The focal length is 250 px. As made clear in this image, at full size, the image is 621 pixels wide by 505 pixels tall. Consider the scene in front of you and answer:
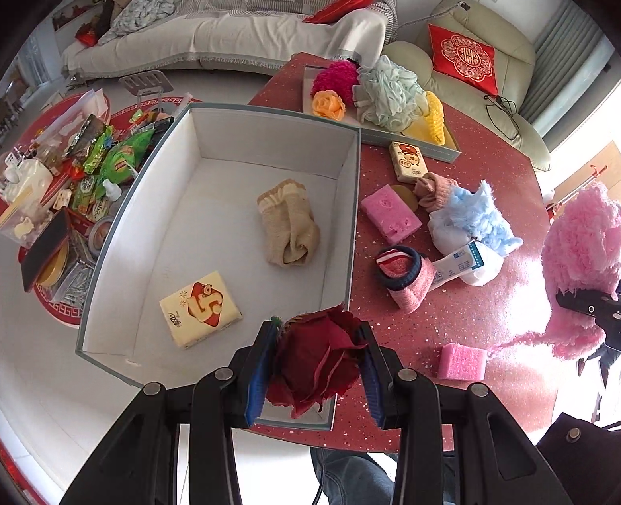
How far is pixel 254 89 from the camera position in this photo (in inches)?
47.22

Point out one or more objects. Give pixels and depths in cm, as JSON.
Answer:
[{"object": "pink sponge", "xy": [389, 216], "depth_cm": 29.5}, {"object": "white box", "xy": [230, 160], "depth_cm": 31.9}, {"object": "cream tissue pack", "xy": [200, 309], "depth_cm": 21.8}, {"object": "small pink foam block", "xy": [461, 363], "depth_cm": 23.9}, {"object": "beige sock", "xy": [290, 228], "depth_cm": 24.9}, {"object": "dark cuff", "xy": [405, 279], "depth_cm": 24.3}]

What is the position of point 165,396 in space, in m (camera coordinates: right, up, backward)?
(-0.048, -0.046, -0.060)

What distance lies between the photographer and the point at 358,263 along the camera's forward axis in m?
0.291

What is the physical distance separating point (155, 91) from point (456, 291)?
92.7 centimetres

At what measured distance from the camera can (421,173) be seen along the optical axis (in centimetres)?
33.9

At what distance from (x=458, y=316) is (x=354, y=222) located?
220mm

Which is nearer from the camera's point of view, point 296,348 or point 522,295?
point 296,348

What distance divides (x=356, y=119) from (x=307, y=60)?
0.888 ft

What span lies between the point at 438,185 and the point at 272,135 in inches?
8.92

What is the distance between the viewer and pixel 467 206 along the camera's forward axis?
24.3 centimetres

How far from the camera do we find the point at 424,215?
0.336m

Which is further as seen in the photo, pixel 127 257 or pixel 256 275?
pixel 256 275

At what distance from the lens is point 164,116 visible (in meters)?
0.502

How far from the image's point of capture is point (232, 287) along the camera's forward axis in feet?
0.837

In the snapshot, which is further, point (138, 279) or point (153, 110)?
point (153, 110)

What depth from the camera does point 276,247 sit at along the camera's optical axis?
247mm

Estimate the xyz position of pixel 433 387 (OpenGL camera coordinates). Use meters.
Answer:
(0.039, -0.043, -0.063)
